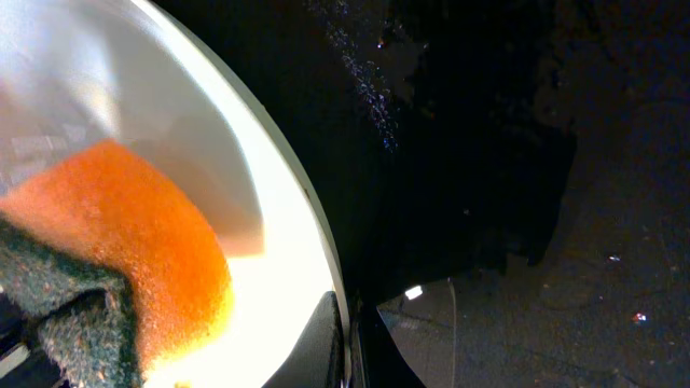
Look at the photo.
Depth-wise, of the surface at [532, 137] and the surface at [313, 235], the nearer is the surface at [532, 137].
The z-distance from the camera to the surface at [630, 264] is 7.6 cm.
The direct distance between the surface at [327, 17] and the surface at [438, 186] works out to 4.4 cm.
